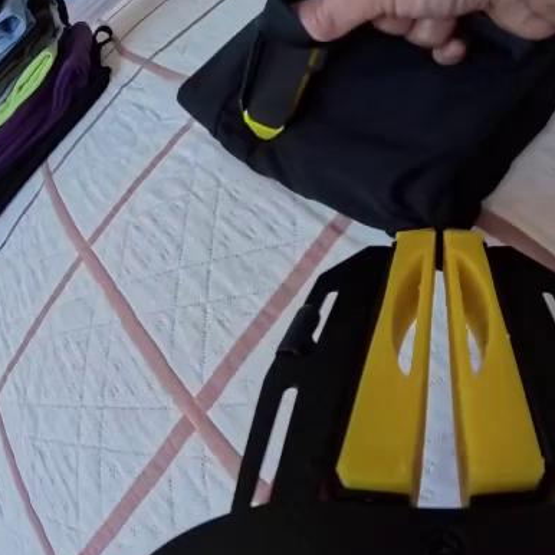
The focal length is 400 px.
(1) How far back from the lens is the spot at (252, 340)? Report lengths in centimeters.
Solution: Approximately 26.7 centimeters
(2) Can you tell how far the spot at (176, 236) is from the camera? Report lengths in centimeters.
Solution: Approximately 34.4 centimeters
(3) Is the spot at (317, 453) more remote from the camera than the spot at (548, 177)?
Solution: No
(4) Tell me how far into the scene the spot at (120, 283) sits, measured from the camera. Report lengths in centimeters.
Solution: Approximately 36.0 centimeters
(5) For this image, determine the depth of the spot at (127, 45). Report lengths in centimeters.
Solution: Approximately 66.2 centimeters
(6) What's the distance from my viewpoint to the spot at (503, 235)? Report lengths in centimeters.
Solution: Approximately 21.4 centimeters
